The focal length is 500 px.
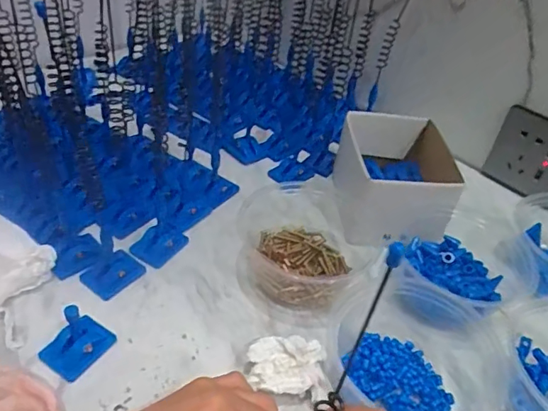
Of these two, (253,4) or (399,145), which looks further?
(253,4)

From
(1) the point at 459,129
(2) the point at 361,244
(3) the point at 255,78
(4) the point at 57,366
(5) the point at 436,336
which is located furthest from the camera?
(3) the point at 255,78

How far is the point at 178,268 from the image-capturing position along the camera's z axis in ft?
1.416

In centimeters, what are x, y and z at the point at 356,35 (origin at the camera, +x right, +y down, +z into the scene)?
(9.3, -19.0, 56.2)

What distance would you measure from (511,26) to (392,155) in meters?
0.175

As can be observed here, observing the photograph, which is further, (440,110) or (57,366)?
(440,110)

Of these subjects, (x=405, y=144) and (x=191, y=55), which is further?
(x=191, y=55)

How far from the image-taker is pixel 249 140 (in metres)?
0.577

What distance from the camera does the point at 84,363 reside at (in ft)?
1.148

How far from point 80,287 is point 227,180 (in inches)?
7.25

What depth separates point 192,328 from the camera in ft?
1.281

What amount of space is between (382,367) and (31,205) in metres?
0.338

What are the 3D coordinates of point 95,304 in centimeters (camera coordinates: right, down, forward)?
(-14.2, 7.9, 39.7)

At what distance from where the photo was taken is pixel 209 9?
68.1cm

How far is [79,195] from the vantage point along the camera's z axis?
0.475 metres

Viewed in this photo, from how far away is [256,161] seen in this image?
561mm

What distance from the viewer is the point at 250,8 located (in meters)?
0.652

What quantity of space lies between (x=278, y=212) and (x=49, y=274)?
0.214 meters

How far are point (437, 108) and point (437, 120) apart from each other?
14 millimetres

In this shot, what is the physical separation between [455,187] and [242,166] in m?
0.226

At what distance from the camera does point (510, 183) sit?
22.51 inches

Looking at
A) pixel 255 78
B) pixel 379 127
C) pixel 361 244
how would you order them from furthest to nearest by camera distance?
1. pixel 255 78
2. pixel 379 127
3. pixel 361 244

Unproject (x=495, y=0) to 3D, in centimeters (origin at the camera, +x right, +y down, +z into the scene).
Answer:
(22.5, -20.9, 51.2)
